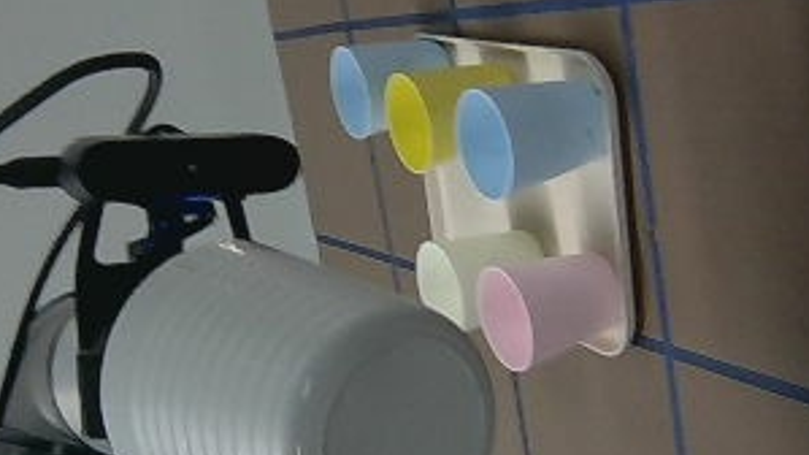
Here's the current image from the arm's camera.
Q: The length of the cup at <523, 134> is what, in inches?
A: 4.0
Q: 1 in of clearance, enough for the cup at <523, 134>? Reply YES or NO.
A: NO
